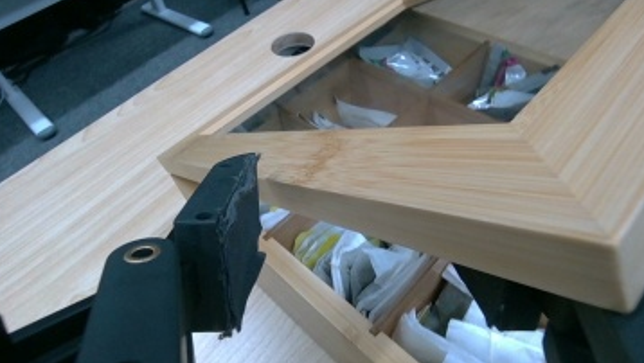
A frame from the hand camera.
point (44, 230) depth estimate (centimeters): 31.3
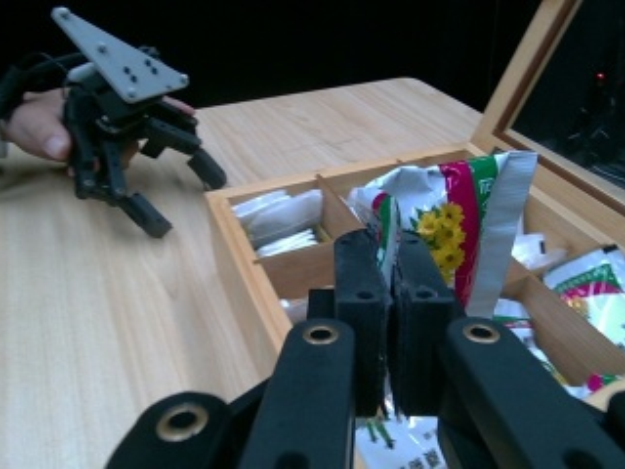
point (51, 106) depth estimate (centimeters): 36.0
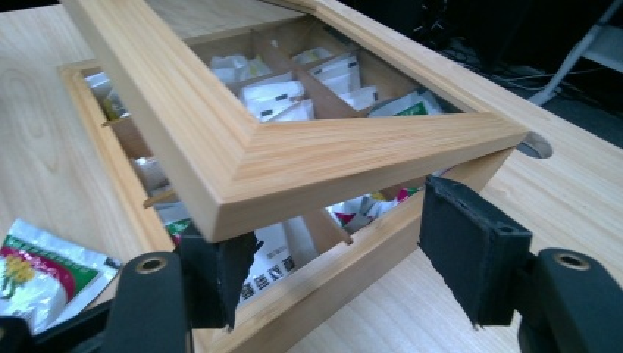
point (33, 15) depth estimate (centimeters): 41.0
